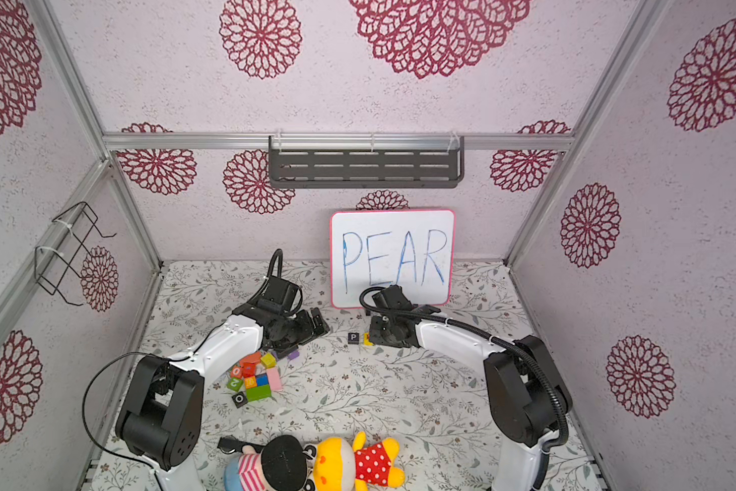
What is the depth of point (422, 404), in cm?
92.7
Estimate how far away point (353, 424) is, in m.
0.897
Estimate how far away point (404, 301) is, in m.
0.785
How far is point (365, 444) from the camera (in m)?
0.817
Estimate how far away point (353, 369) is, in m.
0.989
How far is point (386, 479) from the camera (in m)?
0.770
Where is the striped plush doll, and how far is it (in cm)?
(279, 469), 74.3 cm
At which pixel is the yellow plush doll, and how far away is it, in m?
(340, 468), 0.761 m
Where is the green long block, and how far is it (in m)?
(258, 392), 0.945 m
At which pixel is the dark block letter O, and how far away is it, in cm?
(239, 398), 92.4 cm
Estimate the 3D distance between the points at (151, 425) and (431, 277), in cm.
83.5
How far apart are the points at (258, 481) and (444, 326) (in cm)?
47.8
